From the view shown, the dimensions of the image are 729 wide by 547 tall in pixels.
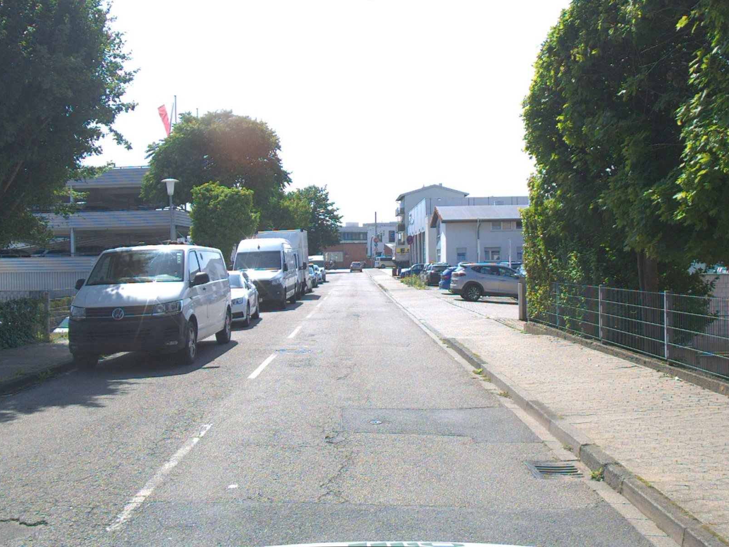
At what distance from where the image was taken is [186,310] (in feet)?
38.6

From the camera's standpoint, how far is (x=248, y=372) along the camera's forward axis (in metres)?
10.8

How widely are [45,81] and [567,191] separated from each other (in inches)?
359

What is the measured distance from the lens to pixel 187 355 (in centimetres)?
1187

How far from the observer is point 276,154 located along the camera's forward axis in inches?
2070

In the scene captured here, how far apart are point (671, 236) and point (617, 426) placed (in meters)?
4.11

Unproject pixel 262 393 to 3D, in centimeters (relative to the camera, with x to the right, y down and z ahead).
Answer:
(-124, 138, 893)

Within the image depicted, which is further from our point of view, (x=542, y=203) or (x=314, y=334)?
(x=314, y=334)

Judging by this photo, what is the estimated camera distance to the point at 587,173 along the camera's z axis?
1302 centimetres

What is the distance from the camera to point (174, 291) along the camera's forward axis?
1178 cm

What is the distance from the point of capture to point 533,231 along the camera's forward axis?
15.8m

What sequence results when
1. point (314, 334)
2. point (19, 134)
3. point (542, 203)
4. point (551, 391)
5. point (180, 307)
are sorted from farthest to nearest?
point (314, 334) → point (542, 203) → point (19, 134) → point (180, 307) → point (551, 391)

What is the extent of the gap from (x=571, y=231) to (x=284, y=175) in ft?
130

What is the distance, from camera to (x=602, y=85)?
37.3ft

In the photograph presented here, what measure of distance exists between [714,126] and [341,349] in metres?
7.84

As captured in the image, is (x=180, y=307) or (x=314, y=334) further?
(x=314, y=334)

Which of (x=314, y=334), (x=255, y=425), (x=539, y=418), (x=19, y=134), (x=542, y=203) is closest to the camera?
(x=255, y=425)

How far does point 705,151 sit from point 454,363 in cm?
509

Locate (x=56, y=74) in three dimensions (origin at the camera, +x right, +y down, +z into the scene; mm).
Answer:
(-5152, -3165, 12323)

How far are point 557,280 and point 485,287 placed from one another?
1811cm

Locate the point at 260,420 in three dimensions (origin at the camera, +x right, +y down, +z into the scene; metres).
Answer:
(-1.03, 1.40, 7.34)

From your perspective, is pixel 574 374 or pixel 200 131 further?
pixel 200 131

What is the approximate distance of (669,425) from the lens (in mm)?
6606
